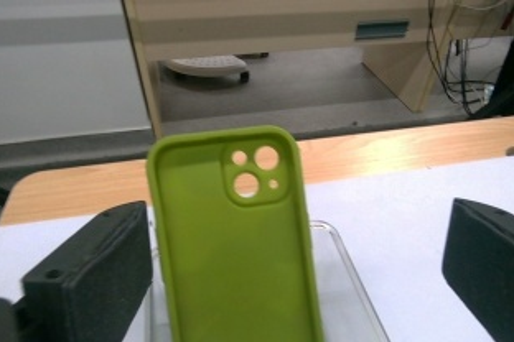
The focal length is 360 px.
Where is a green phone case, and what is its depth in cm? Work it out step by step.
Pixel: (234, 235)
Edge pixels: (164, 276), (310, 255)
Apparent span = √((310 - 164)² + (276 - 255)²) = 148 px
True span ≈ 7.3 cm
Depth = focal length × true span / apparent span = 360 × 7.3 / 148 = 17.8 cm
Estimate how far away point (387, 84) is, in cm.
179.1
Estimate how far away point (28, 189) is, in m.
0.346
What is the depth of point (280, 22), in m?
1.257
